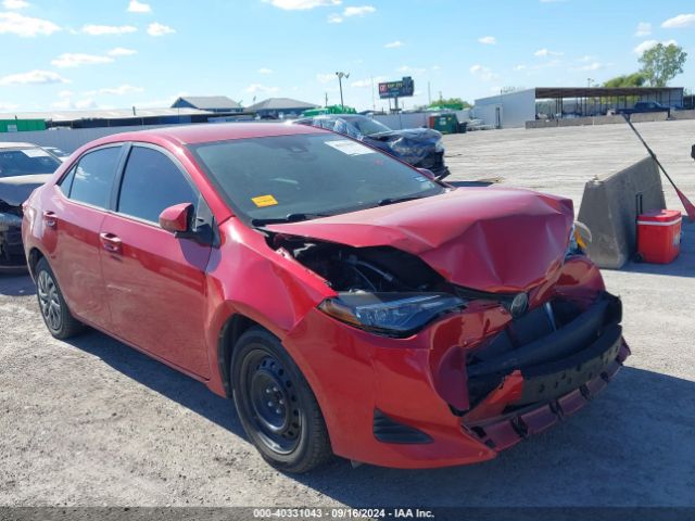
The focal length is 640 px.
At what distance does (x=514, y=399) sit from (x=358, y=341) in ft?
2.40

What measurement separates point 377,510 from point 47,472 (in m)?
1.86

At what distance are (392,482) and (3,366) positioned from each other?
3.53 meters

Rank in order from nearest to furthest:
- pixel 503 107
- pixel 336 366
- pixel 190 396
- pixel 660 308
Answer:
pixel 336 366
pixel 190 396
pixel 660 308
pixel 503 107

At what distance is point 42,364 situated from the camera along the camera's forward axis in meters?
5.04

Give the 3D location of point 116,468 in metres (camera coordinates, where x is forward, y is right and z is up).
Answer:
(3.46, -1.25, -1.13)

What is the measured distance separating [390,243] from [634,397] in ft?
6.49

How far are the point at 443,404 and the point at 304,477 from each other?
98 centimetres

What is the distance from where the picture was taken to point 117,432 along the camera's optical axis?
3861mm

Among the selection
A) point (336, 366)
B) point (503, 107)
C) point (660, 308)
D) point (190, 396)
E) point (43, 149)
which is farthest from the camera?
point (503, 107)

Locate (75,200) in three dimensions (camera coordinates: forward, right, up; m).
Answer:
(4.91, -2.09, 0.46)

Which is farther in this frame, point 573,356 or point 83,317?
point 83,317

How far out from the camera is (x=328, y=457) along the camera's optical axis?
3.08m

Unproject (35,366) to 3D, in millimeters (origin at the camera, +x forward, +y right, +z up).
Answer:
(5004, -2450, -831)

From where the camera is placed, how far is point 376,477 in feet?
10.5

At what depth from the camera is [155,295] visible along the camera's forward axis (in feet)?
12.6

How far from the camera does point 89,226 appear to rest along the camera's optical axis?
4520mm

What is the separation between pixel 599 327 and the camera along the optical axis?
3445 mm

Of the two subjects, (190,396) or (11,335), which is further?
(11,335)

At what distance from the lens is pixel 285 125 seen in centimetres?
480

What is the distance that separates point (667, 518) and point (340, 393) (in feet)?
4.85

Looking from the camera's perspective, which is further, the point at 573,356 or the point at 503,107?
the point at 503,107

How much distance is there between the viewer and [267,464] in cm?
338
